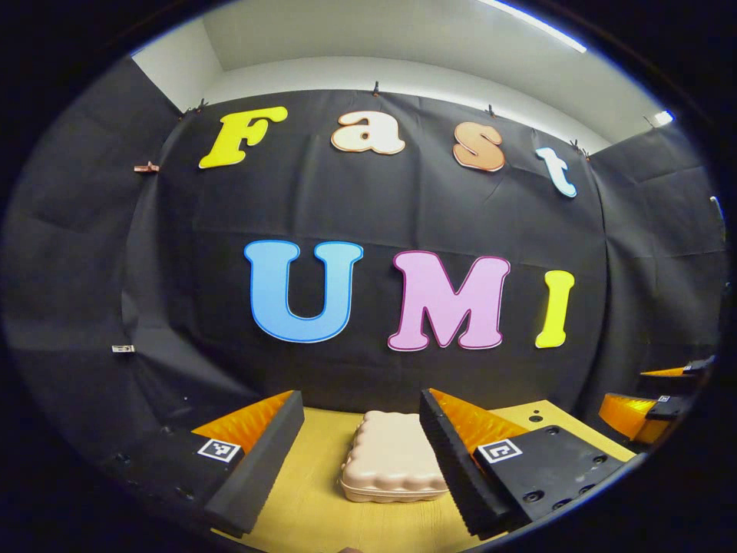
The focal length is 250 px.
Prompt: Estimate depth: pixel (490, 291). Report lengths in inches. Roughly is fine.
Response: Along the camera's viewing axis, pixel (490, 291) is 21 inches out.

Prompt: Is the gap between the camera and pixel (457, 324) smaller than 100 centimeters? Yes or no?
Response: yes

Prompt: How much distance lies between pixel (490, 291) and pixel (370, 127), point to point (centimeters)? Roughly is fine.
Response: A straight line from pixel (490, 291) to pixel (370, 127) would be 56 centimeters long.

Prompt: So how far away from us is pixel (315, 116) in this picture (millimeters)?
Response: From where the picture was taken, pixel (315, 116) is about 545 millimeters away.

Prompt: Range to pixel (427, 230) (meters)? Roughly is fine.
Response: From the lens, pixel (427, 230) is about 0.55 meters away.

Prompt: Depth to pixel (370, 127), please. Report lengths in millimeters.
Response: The estimated depth of pixel (370, 127) from the camera is 539 millimeters.

